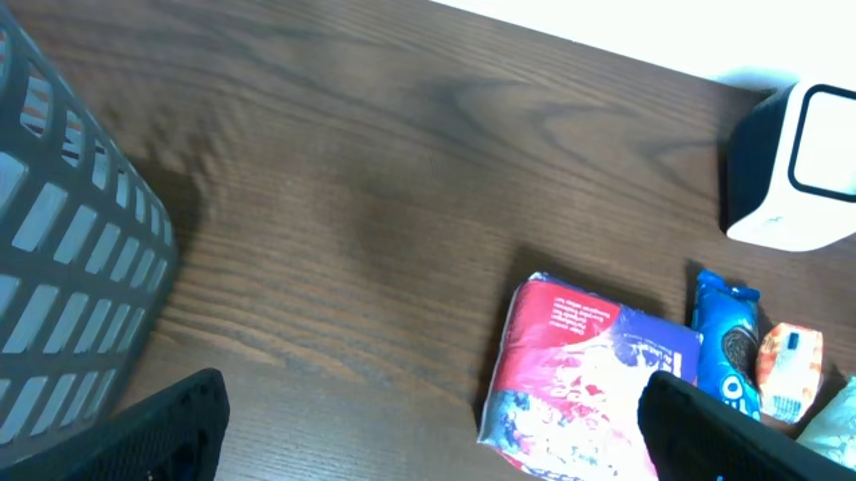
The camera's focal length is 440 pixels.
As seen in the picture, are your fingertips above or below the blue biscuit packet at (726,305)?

below

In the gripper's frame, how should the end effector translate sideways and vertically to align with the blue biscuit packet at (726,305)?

23.1cm to the right, 12.1cm down

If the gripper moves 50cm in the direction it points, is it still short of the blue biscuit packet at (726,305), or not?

nope

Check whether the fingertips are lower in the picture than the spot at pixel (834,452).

nope

